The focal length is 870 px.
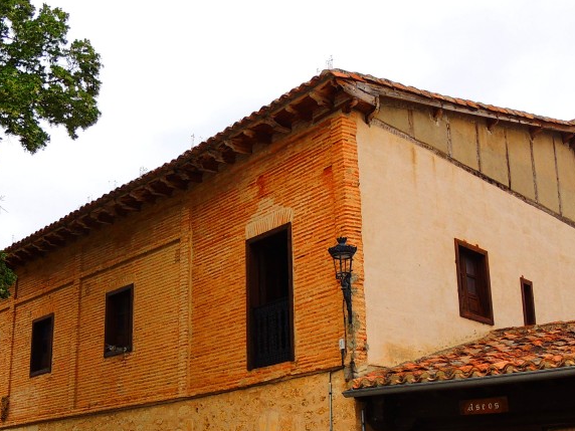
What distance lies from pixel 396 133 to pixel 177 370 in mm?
5585

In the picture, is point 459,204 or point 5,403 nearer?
point 459,204

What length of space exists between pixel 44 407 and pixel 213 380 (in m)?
6.23

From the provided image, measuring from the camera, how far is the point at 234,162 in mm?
14876

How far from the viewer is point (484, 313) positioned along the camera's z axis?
48.1 feet

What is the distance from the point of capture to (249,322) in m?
13.9

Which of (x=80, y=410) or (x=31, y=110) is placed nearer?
(x=31, y=110)

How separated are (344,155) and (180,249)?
4373 mm

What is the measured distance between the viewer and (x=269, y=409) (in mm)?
13030

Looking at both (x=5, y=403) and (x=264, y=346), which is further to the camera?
(x=5, y=403)

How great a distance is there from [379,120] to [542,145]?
17.3ft

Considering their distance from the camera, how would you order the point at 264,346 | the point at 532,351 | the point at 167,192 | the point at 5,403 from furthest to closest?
the point at 5,403 > the point at 167,192 > the point at 264,346 > the point at 532,351

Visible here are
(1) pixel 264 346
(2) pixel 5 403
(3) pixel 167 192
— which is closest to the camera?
(1) pixel 264 346

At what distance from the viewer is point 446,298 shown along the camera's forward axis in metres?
13.8

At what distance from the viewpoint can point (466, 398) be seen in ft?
37.3

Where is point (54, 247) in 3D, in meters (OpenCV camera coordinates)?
(-5.31, 0.73, 19.62)

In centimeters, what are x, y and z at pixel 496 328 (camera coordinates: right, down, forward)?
(347, 188, 1467)

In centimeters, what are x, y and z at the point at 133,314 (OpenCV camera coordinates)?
(-299, 193, 1670)

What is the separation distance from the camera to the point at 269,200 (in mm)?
14014

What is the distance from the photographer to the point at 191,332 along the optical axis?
1510cm

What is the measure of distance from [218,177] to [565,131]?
7.37 metres

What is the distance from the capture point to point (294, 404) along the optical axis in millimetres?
12624

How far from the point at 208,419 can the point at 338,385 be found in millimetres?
3126
